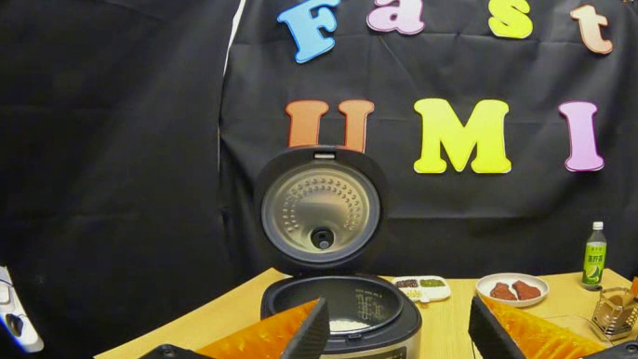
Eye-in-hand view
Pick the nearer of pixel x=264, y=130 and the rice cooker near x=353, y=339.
I'd say the rice cooker near x=353, y=339.
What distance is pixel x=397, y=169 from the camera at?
The camera is 99.0 centimetres from pixel x=397, y=169.
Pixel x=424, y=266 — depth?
Roughly 95.2 centimetres from the viewpoint.
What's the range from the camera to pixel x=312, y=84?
Roughly 107.0 centimetres.
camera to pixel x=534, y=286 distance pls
Its depth is about 58.9 centimetres.
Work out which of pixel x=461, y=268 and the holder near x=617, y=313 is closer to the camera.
The nearer one is the holder near x=617, y=313.
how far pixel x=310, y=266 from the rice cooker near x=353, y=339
My estimate is 19.2 centimetres.
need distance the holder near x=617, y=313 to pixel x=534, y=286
It's about 33.4 centimetres.
